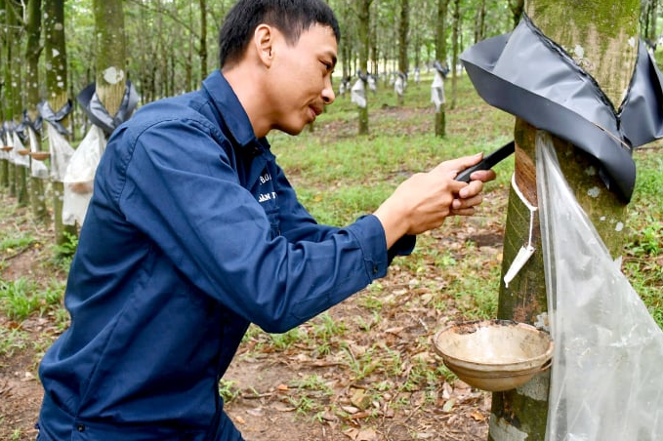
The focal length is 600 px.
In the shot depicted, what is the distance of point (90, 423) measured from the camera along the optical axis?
5.03ft

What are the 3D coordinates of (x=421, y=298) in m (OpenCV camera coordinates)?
(0.68, 0.59, 4.58)

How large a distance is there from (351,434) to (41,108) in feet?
16.7

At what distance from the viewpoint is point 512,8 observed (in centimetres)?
1123

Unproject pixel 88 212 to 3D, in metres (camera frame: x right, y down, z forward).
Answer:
(-0.66, -0.02, 1.60)

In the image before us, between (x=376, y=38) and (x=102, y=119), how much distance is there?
2366 cm

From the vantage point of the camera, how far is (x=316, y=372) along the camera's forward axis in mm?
3937

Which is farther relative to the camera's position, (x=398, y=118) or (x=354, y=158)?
(x=398, y=118)

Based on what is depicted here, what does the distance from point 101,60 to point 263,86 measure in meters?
3.94

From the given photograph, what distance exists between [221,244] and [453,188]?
659 millimetres

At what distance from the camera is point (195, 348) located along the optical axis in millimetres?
1530

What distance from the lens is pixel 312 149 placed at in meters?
11.9

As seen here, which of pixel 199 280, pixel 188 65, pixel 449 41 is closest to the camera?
pixel 199 280

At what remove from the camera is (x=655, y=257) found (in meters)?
4.29

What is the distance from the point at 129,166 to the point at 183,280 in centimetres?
30

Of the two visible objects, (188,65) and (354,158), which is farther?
(188,65)

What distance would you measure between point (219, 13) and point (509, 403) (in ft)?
79.2

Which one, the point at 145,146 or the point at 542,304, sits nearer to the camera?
the point at 145,146

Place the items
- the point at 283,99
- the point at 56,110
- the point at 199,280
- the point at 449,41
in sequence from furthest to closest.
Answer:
the point at 449,41 → the point at 56,110 → the point at 283,99 → the point at 199,280

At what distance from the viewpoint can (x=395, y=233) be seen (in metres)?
1.49

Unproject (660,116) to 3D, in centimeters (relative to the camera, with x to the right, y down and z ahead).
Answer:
(87, -28, 161)

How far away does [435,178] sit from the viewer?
1.58 meters

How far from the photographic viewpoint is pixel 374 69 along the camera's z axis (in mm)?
24984
